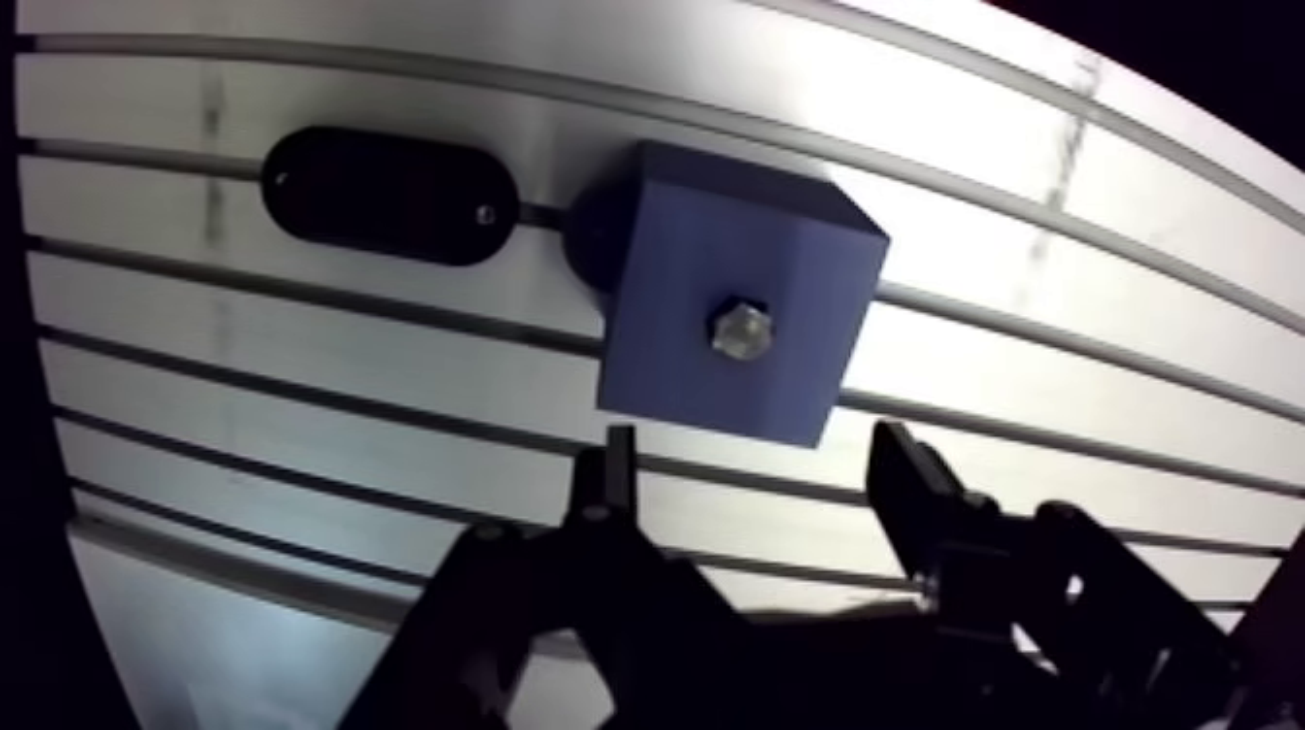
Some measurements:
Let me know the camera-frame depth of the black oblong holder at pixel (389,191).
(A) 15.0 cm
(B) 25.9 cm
(B) 25.9 cm
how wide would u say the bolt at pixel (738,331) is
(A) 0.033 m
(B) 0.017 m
(B) 0.017 m
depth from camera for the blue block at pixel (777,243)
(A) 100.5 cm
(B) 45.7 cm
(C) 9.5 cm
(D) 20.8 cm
(D) 20.8 cm
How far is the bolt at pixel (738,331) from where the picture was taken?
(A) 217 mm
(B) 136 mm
(A) 217 mm
